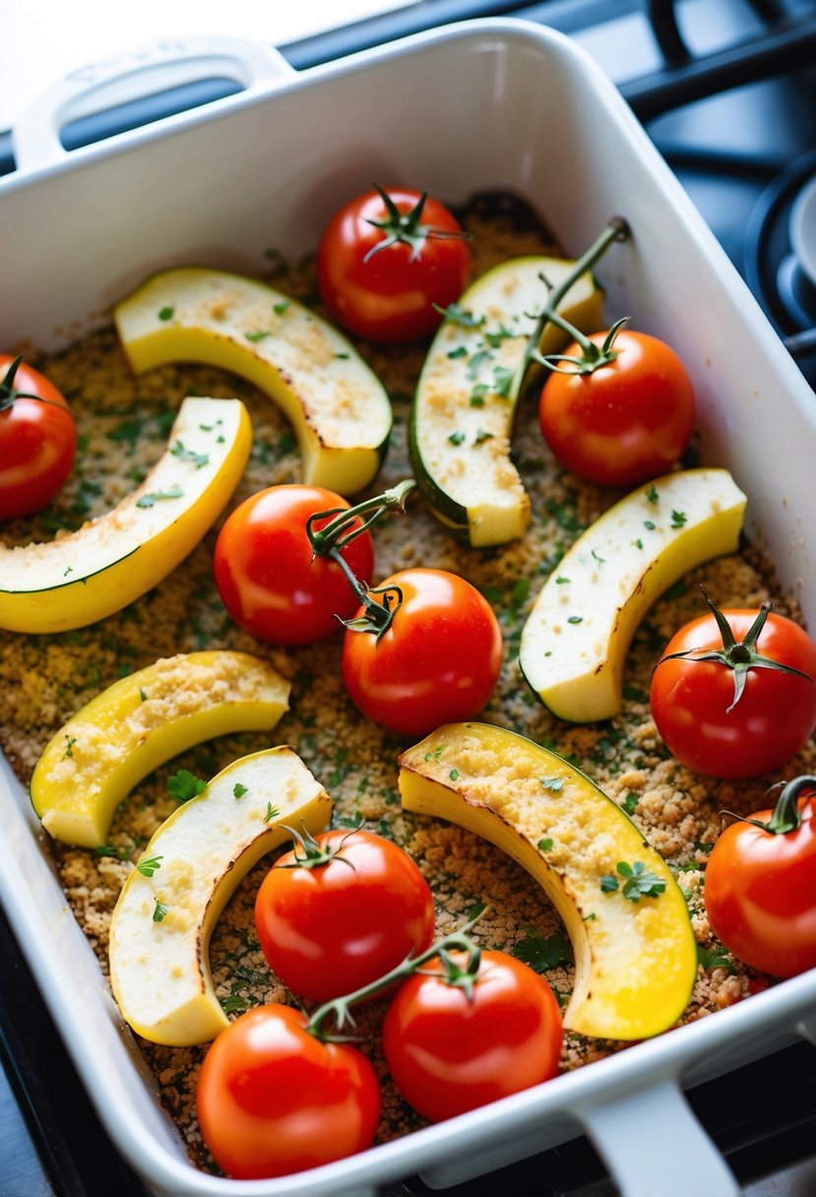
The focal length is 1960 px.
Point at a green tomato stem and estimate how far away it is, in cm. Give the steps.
Location: (404, 974)
Endpoints: (306, 1026), (477, 946)
Size in the image = √((477 - 306)² + (1026 - 946)²) = 189 px
Real size ≈ 4.7 cm
Distance from the camera = focal length · real size / size in the image = 1960 · 4.7 / 189 = 48.7 cm
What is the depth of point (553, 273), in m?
0.646
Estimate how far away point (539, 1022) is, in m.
0.491
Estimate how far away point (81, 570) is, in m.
0.575
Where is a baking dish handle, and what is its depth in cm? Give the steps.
Location: (137, 85)
Endpoints: (12, 131), (271, 47)
Size in the image = √((271 - 12)² + (131 - 47)²) = 272 px
Real size ≈ 8.7 cm
Distance from the camera = focal length · real size / size in the image = 1960 · 8.7 / 272 = 62.7 cm
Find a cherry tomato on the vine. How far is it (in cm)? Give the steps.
Location: (282, 1097)
Endpoints: (199, 1085), (378, 1111)
Size in the image = √((378 - 199)² + (1111 - 1085)²) = 181 px
Real size ≈ 4.5 cm
Distance from the camera = focal length · real size / size in the image = 1960 · 4.5 / 181 = 48.7 cm
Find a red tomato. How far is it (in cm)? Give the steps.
Location: (342, 913)
Endpoints: (265, 954), (420, 873)
Size in the image = √((420 - 265)² + (954 - 873)²) = 175 px
Real size ≈ 4.5 cm
Distance from the camera = focal length · real size / size in the image = 1960 · 4.5 / 175 = 50.4 cm
